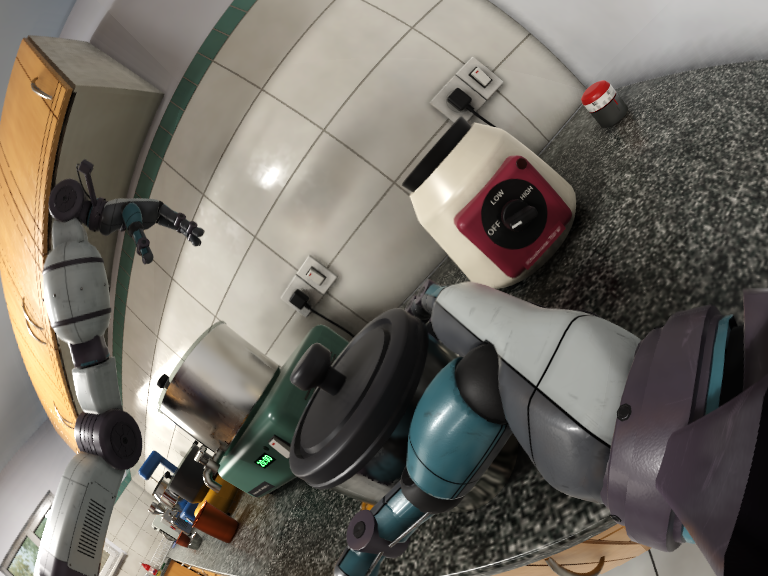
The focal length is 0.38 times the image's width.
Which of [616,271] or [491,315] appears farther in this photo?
[616,271]

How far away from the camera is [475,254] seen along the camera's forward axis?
308 millimetres

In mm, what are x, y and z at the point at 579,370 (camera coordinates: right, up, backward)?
(49, -21, -61)

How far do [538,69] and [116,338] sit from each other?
5.645 ft

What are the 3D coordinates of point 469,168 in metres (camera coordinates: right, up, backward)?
(0.084, 0.118, -0.264)

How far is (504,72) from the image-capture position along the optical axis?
1.505 feet

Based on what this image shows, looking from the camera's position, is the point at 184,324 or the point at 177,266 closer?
the point at 177,266

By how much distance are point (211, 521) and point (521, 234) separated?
2.995ft

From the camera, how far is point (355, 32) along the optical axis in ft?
1.484

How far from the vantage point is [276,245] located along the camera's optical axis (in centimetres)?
66.1

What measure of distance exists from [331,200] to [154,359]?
97.8 centimetres

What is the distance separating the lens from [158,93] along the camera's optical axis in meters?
0.492

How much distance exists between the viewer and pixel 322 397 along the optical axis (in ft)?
0.655

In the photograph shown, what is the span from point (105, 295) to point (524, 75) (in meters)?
0.923

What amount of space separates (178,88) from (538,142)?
895 mm

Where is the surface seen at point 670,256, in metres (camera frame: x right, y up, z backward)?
(0.214, 0.024, -0.144)

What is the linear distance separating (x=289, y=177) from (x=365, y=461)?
609 millimetres

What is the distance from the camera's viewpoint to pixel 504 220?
0.249m

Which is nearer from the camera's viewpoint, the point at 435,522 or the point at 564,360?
the point at 564,360

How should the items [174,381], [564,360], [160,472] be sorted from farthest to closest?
[160,472] → [174,381] → [564,360]

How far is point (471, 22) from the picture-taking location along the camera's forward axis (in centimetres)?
41.8

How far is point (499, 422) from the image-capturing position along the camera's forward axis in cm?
8.6

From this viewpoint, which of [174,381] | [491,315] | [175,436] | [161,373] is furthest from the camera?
[175,436]
